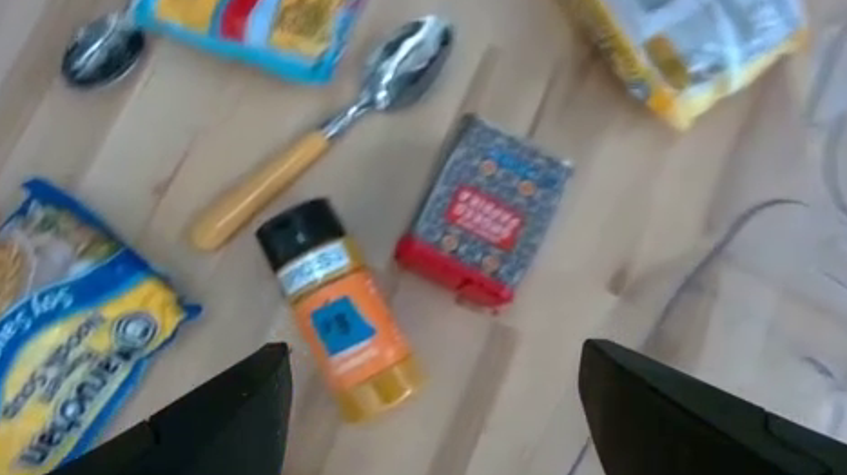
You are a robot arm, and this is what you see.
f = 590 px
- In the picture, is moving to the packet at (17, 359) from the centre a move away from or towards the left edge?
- Towards.
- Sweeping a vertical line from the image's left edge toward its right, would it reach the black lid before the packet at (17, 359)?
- No.
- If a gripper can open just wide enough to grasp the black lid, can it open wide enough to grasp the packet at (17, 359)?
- No.
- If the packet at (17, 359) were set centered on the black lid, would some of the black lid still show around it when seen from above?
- No.
